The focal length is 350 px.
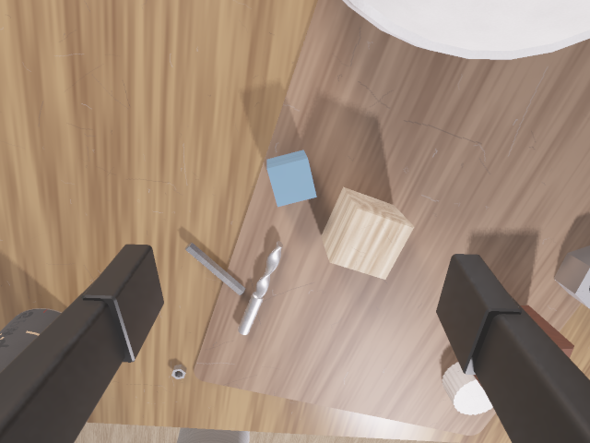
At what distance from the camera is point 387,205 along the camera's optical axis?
22.4cm

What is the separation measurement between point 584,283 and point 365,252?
168mm

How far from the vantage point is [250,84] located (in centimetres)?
19.9

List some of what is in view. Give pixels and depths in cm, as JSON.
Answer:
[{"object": "cube", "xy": [290, 178], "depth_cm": 19.6}, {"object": "cap", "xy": [465, 391], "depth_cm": 27.7}, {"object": "nut", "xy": [179, 374], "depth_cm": 27.4}]

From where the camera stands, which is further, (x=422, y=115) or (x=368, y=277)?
(x=368, y=277)

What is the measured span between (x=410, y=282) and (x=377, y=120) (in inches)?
4.77

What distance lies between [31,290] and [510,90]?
334 mm

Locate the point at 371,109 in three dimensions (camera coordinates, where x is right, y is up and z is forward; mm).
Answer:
(46, 66, 207)

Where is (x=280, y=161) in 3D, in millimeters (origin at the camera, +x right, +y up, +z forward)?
(-8, 35, 201)

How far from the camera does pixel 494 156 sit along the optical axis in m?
0.224

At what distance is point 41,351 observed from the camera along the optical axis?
0.073m

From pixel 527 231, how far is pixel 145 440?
1.331m

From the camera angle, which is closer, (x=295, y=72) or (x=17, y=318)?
(x=295, y=72)

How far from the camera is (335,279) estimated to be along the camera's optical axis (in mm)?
251

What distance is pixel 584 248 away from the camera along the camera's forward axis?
255 millimetres

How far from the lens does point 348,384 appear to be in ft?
0.959

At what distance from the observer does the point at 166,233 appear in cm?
23.0
